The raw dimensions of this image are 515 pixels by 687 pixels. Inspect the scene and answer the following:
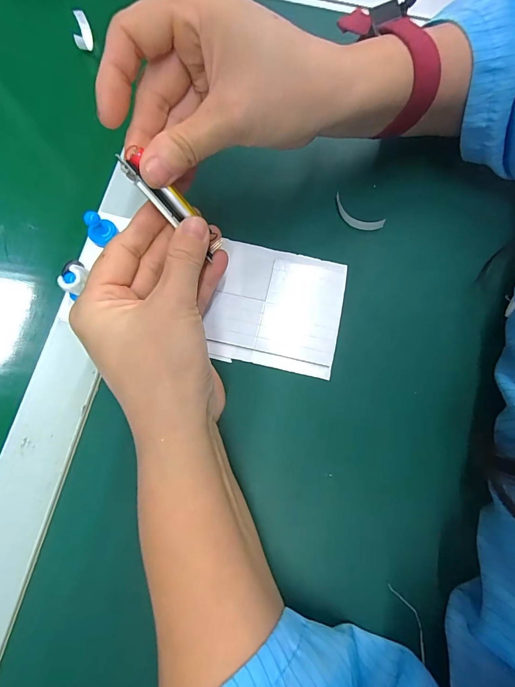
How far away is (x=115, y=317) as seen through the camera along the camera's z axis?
0.550 feet

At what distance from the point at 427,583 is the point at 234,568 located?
12.0 centimetres

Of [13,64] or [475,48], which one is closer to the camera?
[475,48]

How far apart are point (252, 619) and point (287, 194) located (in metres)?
0.253

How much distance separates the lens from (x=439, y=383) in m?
0.224

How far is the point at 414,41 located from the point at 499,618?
0.890 ft

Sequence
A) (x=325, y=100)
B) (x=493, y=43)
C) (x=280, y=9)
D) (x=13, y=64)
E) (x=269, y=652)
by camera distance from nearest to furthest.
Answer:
(x=269, y=652) < (x=325, y=100) < (x=493, y=43) < (x=280, y=9) < (x=13, y=64)

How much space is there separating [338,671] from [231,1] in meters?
0.290

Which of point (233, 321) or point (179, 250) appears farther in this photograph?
point (233, 321)

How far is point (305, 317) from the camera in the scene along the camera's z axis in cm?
23.1

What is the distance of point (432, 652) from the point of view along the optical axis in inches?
7.33

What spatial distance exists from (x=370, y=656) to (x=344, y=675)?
0.117 feet

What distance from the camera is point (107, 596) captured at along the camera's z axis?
1.089 ft

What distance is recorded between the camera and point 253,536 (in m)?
0.178

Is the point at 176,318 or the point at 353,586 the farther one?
the point at 353,586

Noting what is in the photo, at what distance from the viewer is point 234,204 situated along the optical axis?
0.849 feet

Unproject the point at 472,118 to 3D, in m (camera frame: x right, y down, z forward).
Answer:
(0.132, -0.138, 0.210)

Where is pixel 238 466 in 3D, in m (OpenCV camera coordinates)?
(-0.011, 0.070, 0.209)

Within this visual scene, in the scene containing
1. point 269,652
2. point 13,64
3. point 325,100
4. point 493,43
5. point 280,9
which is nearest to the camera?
point 269,652

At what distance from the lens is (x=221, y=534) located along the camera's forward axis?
15.4 centimetres

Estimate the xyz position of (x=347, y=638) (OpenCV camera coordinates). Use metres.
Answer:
(0.043, 0.141, 0.177)

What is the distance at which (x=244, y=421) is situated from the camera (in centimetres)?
21.8

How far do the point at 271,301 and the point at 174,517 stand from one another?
135 mm
